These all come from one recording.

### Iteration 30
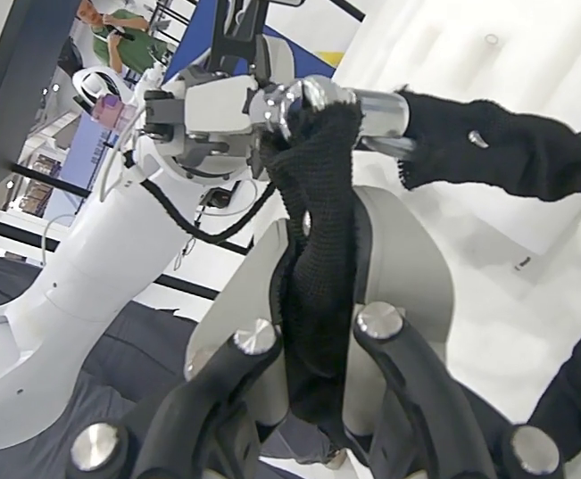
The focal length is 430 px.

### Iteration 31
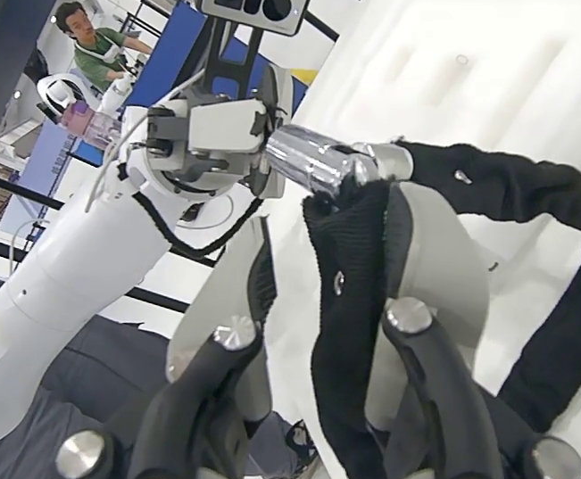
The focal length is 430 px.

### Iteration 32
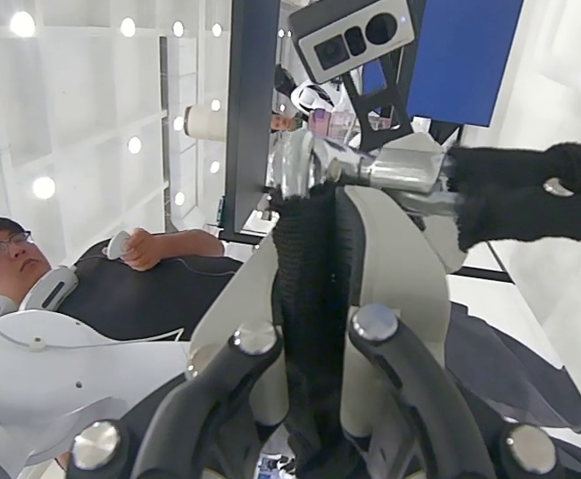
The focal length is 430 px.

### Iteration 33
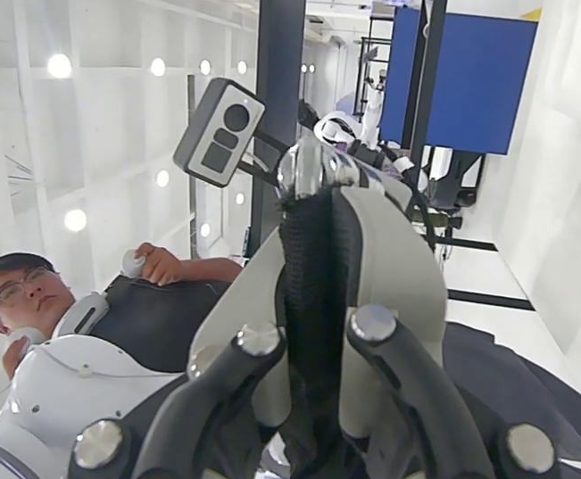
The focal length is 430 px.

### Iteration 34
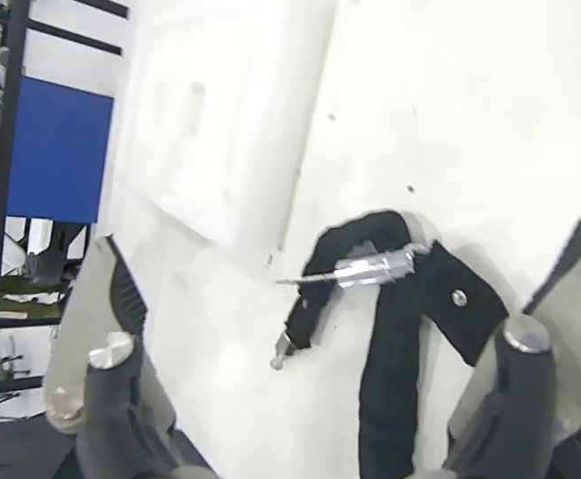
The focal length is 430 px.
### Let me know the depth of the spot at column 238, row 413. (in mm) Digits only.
384

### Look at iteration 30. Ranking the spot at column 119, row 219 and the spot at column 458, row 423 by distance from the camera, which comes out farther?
spot at column 119, row 219

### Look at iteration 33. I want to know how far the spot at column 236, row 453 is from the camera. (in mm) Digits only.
81

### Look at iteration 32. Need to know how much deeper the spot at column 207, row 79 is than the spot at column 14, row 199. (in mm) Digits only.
2466

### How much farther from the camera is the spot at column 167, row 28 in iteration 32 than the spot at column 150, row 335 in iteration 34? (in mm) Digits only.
4752

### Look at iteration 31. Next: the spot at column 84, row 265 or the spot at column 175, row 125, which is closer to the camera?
spot at column 175, row 125

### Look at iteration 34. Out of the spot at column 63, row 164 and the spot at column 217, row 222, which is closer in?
spot at column 217, row 222

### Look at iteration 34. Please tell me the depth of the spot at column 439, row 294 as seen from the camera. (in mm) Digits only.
205

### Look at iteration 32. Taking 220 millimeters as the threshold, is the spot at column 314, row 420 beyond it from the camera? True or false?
False

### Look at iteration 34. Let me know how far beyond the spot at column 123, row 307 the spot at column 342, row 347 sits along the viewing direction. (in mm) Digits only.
188

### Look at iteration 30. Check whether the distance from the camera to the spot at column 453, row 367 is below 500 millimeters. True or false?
True

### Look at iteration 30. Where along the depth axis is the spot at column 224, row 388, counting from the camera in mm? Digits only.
80

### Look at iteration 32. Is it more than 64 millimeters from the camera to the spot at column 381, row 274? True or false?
True

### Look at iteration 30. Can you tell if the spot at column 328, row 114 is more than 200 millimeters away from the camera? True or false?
False

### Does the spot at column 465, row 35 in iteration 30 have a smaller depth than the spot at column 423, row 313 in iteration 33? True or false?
False

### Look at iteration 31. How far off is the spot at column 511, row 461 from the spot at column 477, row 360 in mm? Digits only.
225

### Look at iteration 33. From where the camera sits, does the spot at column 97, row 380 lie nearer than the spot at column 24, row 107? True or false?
True

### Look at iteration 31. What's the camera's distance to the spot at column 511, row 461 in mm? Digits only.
68

